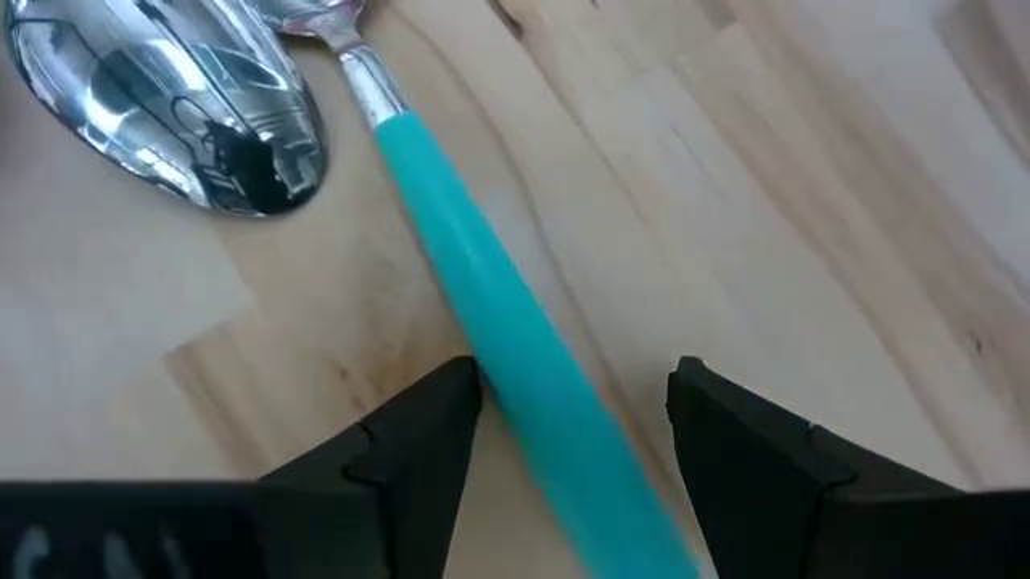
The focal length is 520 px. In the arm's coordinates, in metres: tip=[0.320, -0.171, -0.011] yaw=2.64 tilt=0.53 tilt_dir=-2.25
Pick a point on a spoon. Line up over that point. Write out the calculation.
Spoon: pixel (166, 78)
Where the gripper would land: (570, 381)
Offset right in the picture ≈ -0.076 m
Offset up in the picture ≈ 0.053 m
Picture right, in the arm's axes = (cos(yaw), sin(yaw)) = (cos(2.64), sin(2.64)) = (-0.877, 0.481)
Picture up, in the arm's axes = (-sin(yaw), cos(yaw)) = (-0.481, -0.877)
Move = offset right × picture right + offset up × picture up = -0.076 × (-0.877, 0.481) + 0.053 × (-0.481, -0.877) = (0.041, -0.083) m
New position = tip + move = (0.320, -0.171) + (0.041, -0.083) = (0.361, -0.254) m
Length of the move = √(0.041² + (-0.083)²) = 0.093 m
Already lined up (within 0.02 m)? 0.093 ≥ 0.02, so no
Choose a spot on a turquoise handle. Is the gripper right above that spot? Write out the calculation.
Turquoise handle: pixel (585, 465)
Where the gripper would land: (570, 381)
Offset right in the picture ≈ 0.000 m
Offset up in the picture ≈ -0.015 m
Picture right, in the arm's axes = (cos(yaw), sin(yaw)) = (cos(2.64), sin(2.64)) = (-0.877, 0.481)
Picture up, in the arm's axes = (-sin(yaw), cos(yaw)) = (-0.481, -0.877)
Move = offset right × picture right + offset up × picture up = 0.000 × (-0.877, 0.481) + (-0.015) × (-0.481, -0.877) = (0.007, 0.013) m
New position = tip + move = (0.320, -0.171) + (0.007, 0.013) = (0.327, -0.158) m
Length of the move = √(0.007² + 0.013²) = 0.015 m
Lined up (within 0.02 m)? 0.015 < 0.02, so yes
